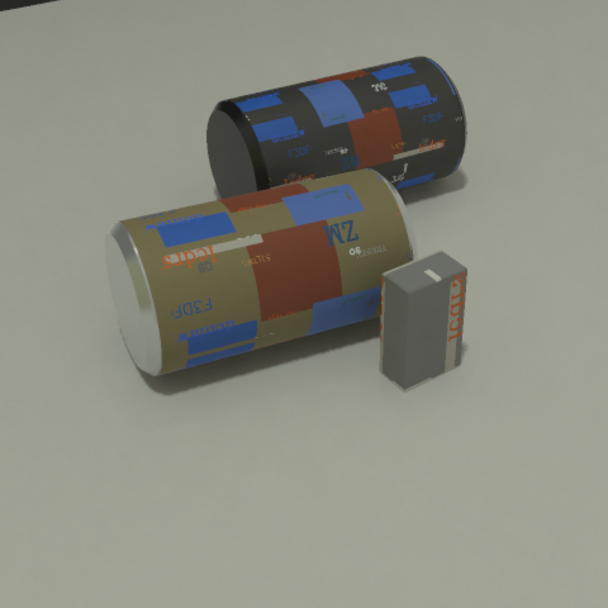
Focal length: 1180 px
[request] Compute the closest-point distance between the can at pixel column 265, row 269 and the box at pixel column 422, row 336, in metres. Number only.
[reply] 0.011
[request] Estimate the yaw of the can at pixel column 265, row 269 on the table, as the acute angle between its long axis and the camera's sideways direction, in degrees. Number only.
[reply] 23
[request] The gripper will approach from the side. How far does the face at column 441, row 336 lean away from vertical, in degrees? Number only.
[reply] 0
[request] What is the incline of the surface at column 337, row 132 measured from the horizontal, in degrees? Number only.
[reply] 52
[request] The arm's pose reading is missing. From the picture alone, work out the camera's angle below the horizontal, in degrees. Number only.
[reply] 36
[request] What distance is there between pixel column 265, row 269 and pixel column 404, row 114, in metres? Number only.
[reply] 0.151
